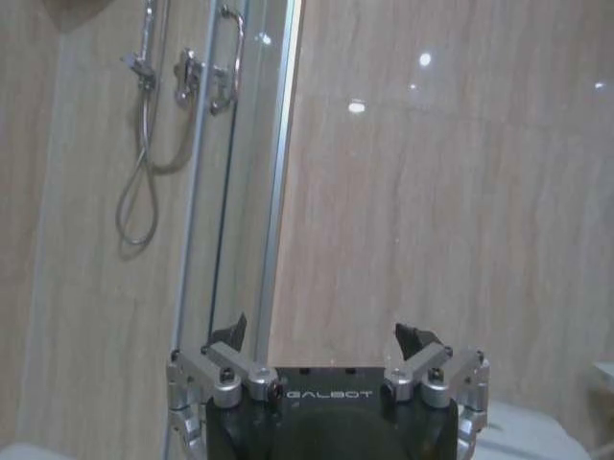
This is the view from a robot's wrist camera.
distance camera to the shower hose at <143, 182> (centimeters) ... 103.4
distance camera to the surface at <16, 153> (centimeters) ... 99.5
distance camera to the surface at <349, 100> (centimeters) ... 92.8
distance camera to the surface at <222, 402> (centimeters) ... 11.7
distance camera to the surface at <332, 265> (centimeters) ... 91.4
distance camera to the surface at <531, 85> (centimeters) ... 85.5
